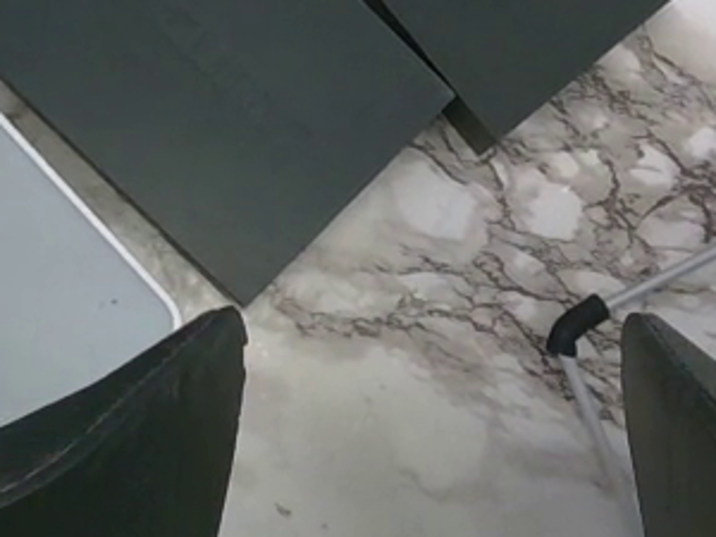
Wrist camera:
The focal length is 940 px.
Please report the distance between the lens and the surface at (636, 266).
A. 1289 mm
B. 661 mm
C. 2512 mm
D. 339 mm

D.

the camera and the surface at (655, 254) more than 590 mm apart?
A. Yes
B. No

B.

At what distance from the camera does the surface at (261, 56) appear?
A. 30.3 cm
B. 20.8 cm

A.

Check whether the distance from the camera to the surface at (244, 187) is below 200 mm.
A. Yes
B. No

B.

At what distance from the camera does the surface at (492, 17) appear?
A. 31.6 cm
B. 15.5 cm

A.

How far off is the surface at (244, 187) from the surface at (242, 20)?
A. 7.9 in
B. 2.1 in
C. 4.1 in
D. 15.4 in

B.

